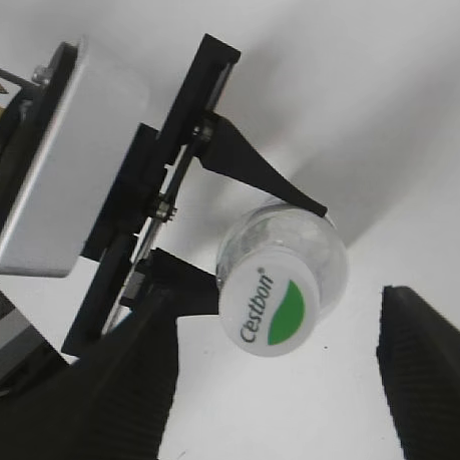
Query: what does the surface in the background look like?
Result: it's a plain, pale grey or white surface with some soft shadows.
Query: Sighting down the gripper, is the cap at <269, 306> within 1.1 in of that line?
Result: Yes
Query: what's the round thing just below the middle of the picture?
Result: a clear bottle with a white cap, seen from the top
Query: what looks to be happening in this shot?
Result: a black two-jawed gripper seems to be holding a bottle, with another pair of dark fingers reaching toward it.
